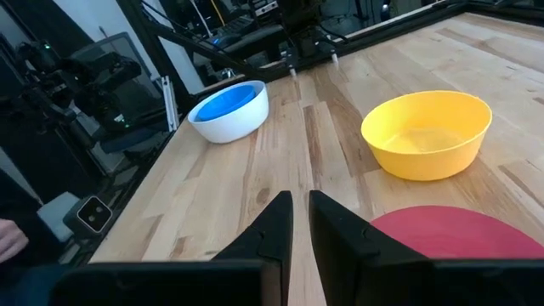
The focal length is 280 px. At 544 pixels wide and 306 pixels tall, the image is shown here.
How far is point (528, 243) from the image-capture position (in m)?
0.16

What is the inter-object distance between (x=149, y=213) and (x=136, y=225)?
23 mm

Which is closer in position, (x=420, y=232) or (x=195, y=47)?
(x=420, y=232)

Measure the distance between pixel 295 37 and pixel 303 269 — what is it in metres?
0.57

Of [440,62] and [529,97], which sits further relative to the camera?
[440,62]

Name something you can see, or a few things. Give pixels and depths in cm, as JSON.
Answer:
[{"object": "white bowl", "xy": [223, 125], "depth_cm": 48.3}]

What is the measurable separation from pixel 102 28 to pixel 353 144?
3.01m

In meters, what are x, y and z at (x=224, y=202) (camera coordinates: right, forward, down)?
(-0.074, 0.371, 0.066)

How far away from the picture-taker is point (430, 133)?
330mm

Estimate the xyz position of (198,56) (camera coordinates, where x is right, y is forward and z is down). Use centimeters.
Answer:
(-24.7, 83.5, -29.4)

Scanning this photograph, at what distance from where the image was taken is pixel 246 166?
0.43 m

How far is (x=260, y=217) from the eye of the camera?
8.0 cm

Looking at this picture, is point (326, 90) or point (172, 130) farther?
point (172, 130)

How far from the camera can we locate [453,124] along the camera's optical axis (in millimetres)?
311

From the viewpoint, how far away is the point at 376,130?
1.094ft

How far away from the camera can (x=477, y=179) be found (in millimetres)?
260

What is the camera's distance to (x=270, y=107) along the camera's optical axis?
580 mm

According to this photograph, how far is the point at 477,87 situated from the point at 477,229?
281 mm
